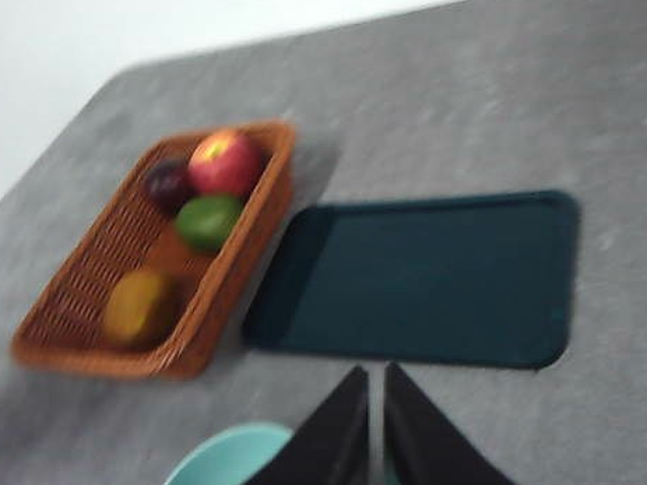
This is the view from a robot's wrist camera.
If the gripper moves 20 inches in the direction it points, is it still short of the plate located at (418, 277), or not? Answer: nope
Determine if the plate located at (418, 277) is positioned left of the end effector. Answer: nope
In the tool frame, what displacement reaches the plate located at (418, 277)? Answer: 1.4 inches to the right, 5.6 inches down, 14.0 inches forward
